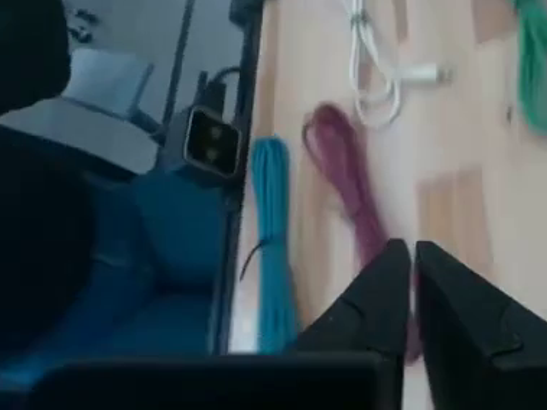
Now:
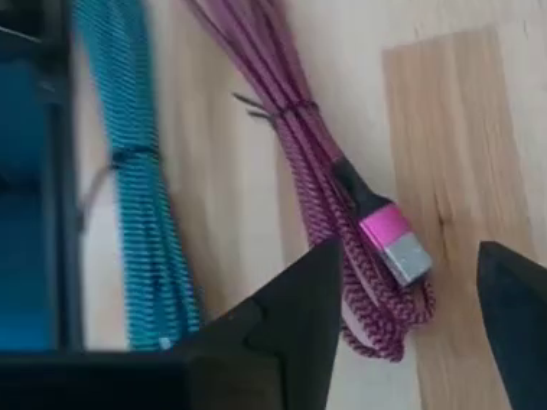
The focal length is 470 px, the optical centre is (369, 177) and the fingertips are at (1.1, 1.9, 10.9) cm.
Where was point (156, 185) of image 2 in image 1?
[284, 258]
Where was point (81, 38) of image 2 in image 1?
[251, 175]
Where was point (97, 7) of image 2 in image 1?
[263, 158]
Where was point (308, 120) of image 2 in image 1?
[370, 220]
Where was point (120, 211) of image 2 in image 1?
[261, 273]
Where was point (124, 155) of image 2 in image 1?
[269, 238]
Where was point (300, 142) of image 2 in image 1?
[366, 234]
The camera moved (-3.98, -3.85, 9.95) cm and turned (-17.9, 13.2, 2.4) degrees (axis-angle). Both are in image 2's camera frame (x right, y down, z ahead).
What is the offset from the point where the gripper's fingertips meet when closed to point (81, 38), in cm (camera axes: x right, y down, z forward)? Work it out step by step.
Same point in image 1: (251, 175)
Lens distortion: small, but there's too little parallax to triangulate reliably
Depth: about 21.0 cm
Right of the camera: about -13.0 cm
Down from the camera: about -6.3 cm
Offset = (right, down, depth) - fingertips = (-13.0, -6.3, 21.0) - (1.1, 1.9, 10.9) = (-14.1, -8.2, 10.1) cm
Between the fingers? no
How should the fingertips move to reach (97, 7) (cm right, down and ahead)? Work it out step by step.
Same point in image 1: (263, 158)
Lens distortion: small
Corrected for the turn = (263, 158) rotated by (17.9, -13.2, -2.4) degrees = (124, 2)
Disparity in x = 124 - 97 = 27 px
Pixels from centre = 124 - 369 = -245 px
Depth = (focal length * move right - pixels from centre * move ahead) / disparity = (470 * (-3.98) - (-245) * 9.95) / 27 = (-1870.6 - (-2437.75)) / 27 = 567.15 / 27 = 21.0 cm
Right of the camera = (x - centre x) * depth / focal length = (97 - 369) * 21.0 / 470 = -12.2 cm
Down from the camera = (y - centre y) * depth / focal length = (7 - 177) * 21.0 / 470 = -7.6 cm
Offset = (right, down, depth) - fingertips = (-12.2, -7.6, 21.0) - (1.1, 1.9, 10.9) = (-13.3, -9.5, 10.1) cm
Between the fingers? no
